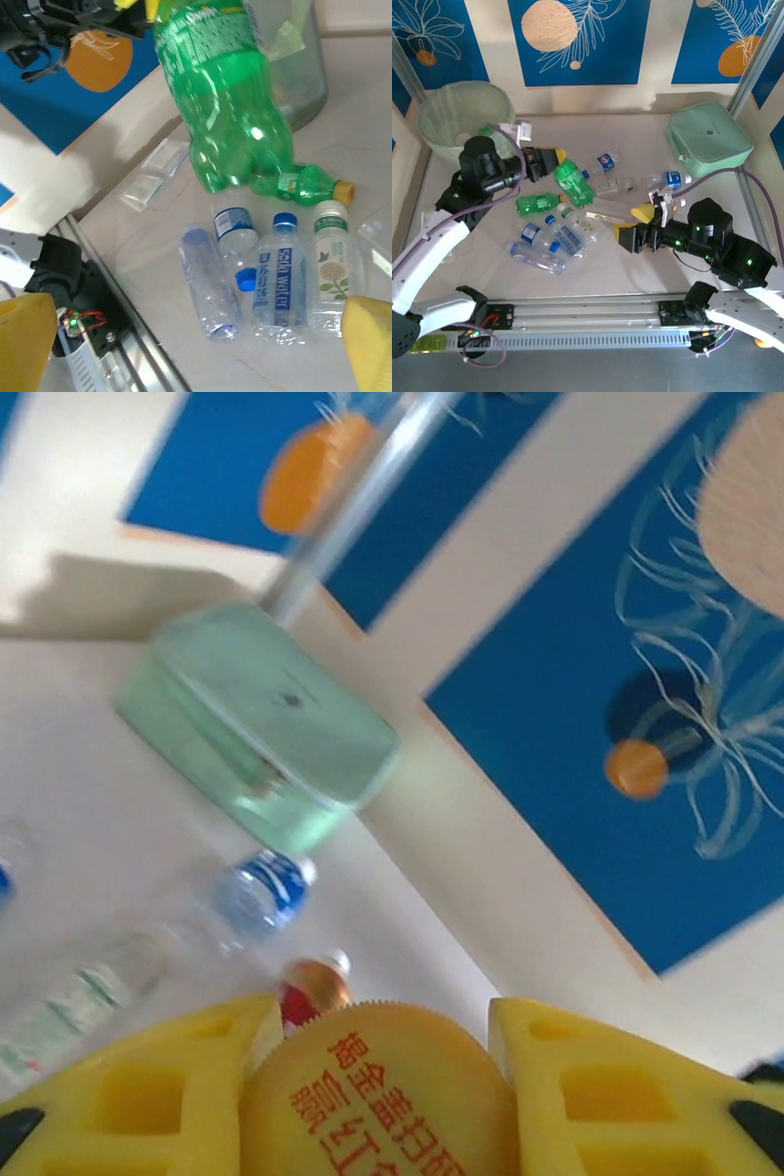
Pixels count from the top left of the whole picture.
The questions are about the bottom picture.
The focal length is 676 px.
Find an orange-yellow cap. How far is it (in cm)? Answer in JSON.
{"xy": [382, 1110], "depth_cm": 6.4}
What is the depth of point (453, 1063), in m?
0.071
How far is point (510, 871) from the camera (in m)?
0.798
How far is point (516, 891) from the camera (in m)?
0.799
